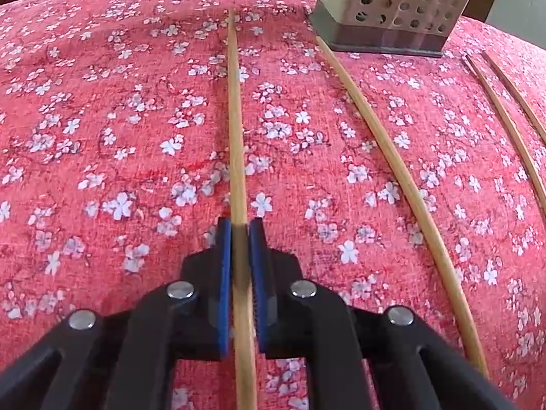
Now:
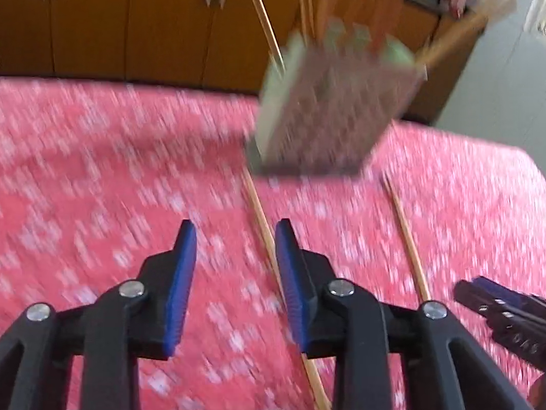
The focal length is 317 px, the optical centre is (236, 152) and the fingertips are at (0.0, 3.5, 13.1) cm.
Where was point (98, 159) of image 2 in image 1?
[131, 43]
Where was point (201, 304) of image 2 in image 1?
[292, 199]
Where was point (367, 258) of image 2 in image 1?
[476, 138]
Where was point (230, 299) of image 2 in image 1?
[331, 187]
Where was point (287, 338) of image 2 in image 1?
[413, 241]
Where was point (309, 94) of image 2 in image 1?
out of view
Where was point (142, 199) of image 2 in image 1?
[193, 75]
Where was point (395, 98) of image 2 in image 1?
out of view
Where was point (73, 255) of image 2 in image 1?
[101, 156]
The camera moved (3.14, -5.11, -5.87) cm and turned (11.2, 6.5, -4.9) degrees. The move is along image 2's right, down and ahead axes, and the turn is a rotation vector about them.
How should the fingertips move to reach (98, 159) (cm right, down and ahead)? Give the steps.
Same point in image 1: (131, 43)
Lens distortion: too large to triangulate
Depth by eye: about 27.0 cm
Right of the camera: about -12.6 cm
Down from the camera: about 0.6 cm
From the fingertips = (right, down, depth) - fingertips = (-12.6, 0.6, 27.0) - (0.0, 3.5, 13.1) = (-12.6, -2.9, 13.9) cm
Between the fingers? no
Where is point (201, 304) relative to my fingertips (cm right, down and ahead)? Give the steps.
Same point in image 1: (292, 199)
Lens distortion: too large to triangulate
Depth by eye: about 19.3 cm
Right of the camera: about -2.3 cm
Down from the camera: about 10.1 cm
From the fingertips = (right, down, depth) - fingertips = (-2.3, 10.1, 19.3) - (0.0, 3.5, 13.1) = (-2.3, 6.6, 6.2) cm
Between the fingers? no
